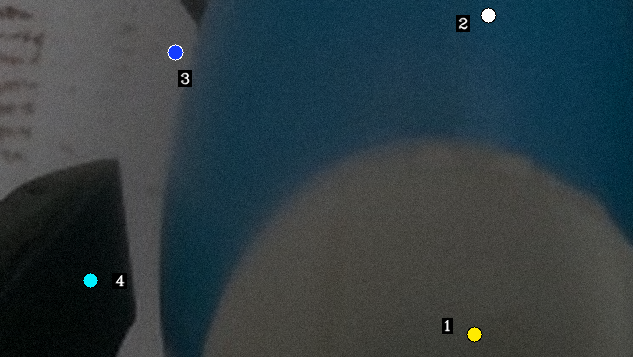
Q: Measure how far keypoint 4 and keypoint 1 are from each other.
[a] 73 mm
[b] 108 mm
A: [a] 73 mm
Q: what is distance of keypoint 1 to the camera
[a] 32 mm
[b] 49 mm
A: [b] 49 mm
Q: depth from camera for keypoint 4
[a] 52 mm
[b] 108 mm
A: [b] 108 mm
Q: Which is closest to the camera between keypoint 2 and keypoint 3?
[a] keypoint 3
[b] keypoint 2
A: [b] keypoint 2
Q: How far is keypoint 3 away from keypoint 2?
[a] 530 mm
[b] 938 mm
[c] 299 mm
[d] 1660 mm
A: [c] 299 mm
